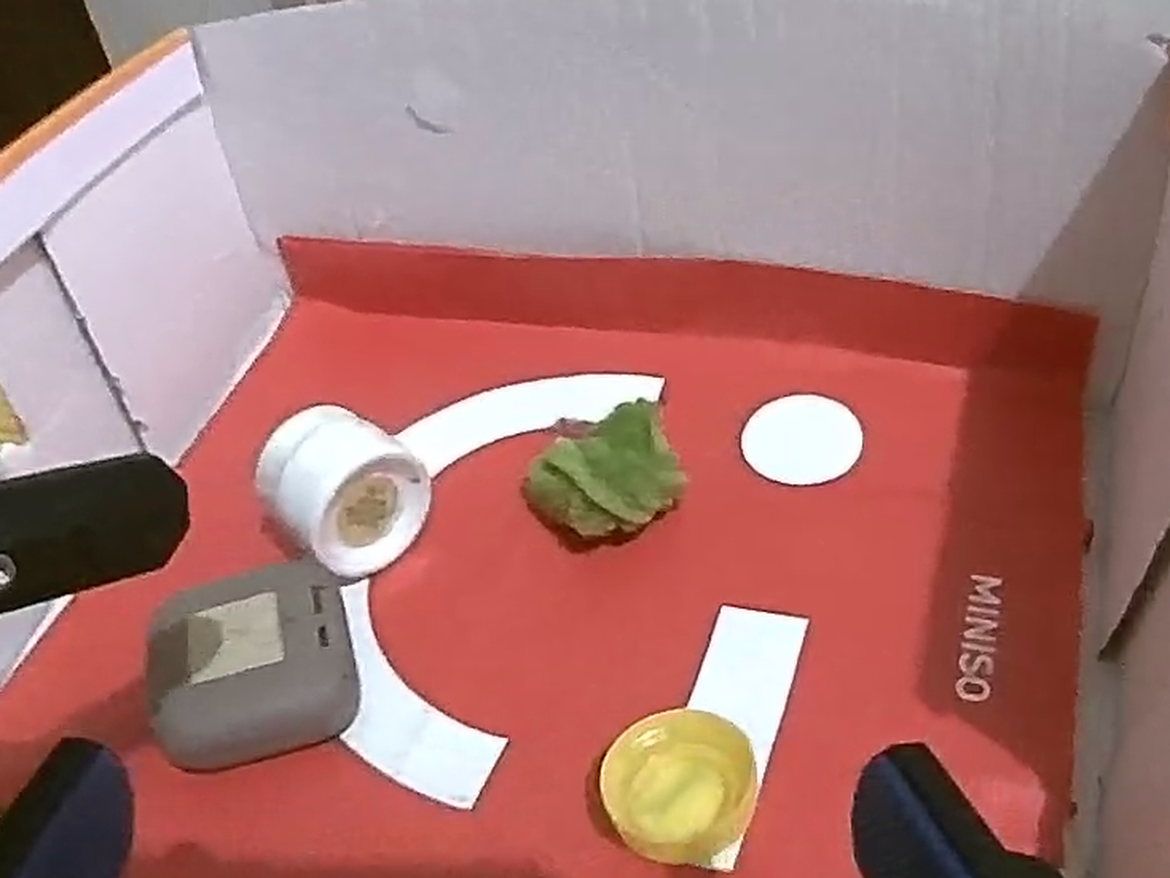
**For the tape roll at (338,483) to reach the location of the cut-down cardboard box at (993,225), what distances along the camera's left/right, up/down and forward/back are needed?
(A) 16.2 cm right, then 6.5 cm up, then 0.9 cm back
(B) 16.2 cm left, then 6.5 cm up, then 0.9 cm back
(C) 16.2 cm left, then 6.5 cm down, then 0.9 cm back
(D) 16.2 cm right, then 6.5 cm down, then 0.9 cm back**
(A)

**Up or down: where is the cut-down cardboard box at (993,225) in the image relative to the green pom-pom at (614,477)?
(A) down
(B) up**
(B)

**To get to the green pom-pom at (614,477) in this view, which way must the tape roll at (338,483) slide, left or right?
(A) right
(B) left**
(A)

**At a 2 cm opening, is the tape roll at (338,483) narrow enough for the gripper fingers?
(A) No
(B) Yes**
(A)

